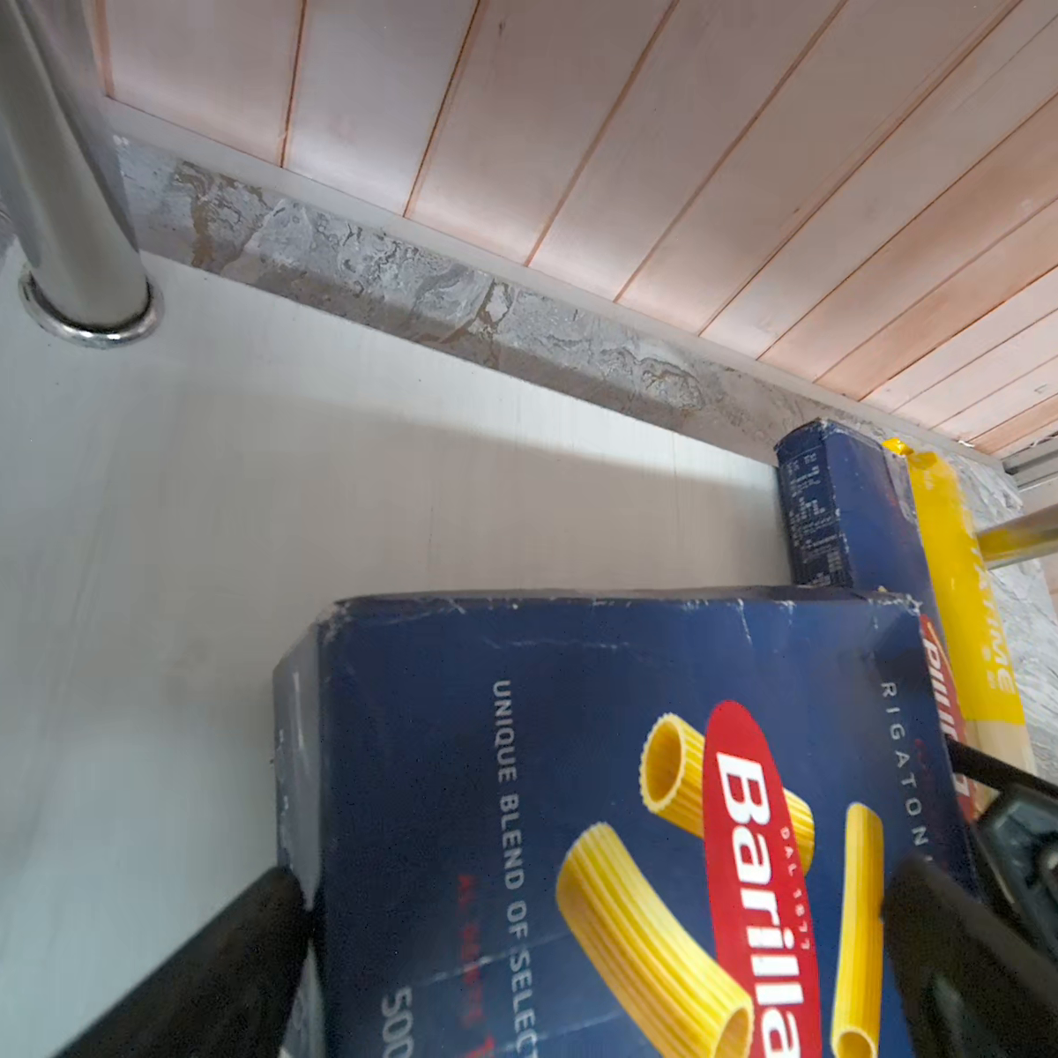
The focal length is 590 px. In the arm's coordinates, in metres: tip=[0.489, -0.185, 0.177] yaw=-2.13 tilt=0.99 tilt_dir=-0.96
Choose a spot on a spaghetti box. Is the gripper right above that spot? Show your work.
Spaghetti box: pixel (607, 806)
Spot straight below the gripper: (524, 878)
Gap right in the image ≈ 0.019 m
Gap up in the image ≈ 0.012 m
Image right, in the arm's axes = (cos(yaw), sin(yaw)) = (cos(-2.13), sin(-2.13)) = (-0.531, -0.848)
Image up, in the arm's axes = (-sin(yaw), cos(yaw)) = (0.848, -0.531)
Move = gap right × image right + gap up × image up = 0.019 × (-0.531, -0.848) + 0.012 × (0.848, -0.531) = (0.000, -0.022) m
Target = tip + move = (0.489, -0.185) + (0.000, -0.022) = (0.489, -0.207) m
Length of the move = √(0.000² + (-0.022)²) = 0.022 m
Lined up (within 0.02 m)? 0.022 ≥ 0.02, so no
